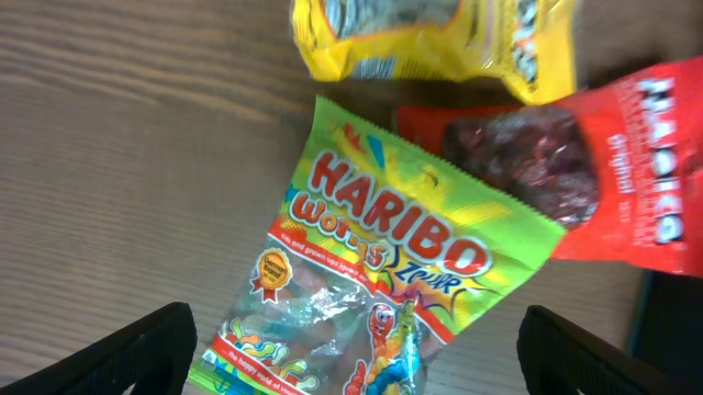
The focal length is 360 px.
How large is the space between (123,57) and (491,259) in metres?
0.257

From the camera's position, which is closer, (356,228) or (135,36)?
(356,228)

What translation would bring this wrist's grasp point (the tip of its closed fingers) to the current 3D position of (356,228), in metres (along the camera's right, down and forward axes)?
(0.002, -0.017, 0.100)

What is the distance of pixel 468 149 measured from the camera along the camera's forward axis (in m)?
0.195

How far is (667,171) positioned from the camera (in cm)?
18.4

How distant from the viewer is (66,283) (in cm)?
23.0

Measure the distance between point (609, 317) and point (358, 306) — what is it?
15.5 centimetres

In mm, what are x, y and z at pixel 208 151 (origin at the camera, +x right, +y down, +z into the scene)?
(-93, -29, 228)

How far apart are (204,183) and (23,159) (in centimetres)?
12.4

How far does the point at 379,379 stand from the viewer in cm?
19.5

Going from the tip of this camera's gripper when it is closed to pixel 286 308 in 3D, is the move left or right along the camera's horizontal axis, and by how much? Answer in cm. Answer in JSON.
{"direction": "left", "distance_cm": 3.9}

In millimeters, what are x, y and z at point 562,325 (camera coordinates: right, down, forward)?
(46, 28, 79)

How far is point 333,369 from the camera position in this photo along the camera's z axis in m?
0.208

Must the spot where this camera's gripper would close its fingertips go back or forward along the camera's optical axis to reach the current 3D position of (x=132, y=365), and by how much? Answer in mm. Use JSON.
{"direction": "back", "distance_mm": 24}

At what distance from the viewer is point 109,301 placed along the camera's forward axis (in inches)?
9.00

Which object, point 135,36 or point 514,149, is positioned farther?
point 135,36

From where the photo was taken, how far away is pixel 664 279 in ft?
0.686

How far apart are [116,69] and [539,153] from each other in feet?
0.866

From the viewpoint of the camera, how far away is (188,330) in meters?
0.094

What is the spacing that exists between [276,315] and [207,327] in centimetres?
5.1

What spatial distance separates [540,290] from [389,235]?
10.7 centimetres

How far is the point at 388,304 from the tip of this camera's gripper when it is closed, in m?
0.103

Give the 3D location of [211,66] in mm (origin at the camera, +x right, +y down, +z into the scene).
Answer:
(-92, -85, 228)

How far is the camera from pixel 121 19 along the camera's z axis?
232 millimetres
